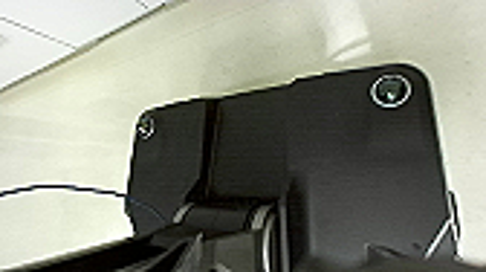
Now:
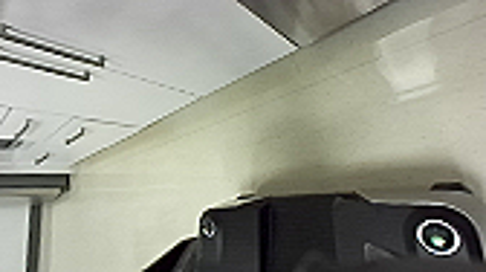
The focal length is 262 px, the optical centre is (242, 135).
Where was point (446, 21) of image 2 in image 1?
out of view
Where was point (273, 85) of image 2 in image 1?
[230, 1]
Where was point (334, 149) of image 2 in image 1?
[288, 64]
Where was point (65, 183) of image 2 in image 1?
out of view
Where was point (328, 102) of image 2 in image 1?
[286, 17]
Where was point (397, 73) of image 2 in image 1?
out of view
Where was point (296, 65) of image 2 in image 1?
out of view
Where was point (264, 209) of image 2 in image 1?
[212, 103]
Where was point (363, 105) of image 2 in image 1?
[320, 19]
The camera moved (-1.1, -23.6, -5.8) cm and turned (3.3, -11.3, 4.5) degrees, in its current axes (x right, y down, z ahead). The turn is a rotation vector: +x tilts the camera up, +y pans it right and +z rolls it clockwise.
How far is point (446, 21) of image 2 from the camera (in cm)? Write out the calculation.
In image 1: out of view, so can't triangulate
Depth ~ 69.7 cm
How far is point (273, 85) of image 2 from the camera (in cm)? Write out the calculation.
In image 1: (230, 1)
Lens distortion: small
Without the rotation = (230, 1) rotated by (-3.3, 11.3, -4.5) degrees = (272, 18)
Disparity in y = 18 - 85 = -67 px
Pixels from centre = 18 - 135 = -117 px
Depth = (focal length * move down - pixels from centre * move ahead) / disparity = (262 * (-23.6) - (-117) * (-5.8)) / (-67) = (-6183.2 - 678.6) / (-67) = -6861.8 / (-67) = 102.4 cm
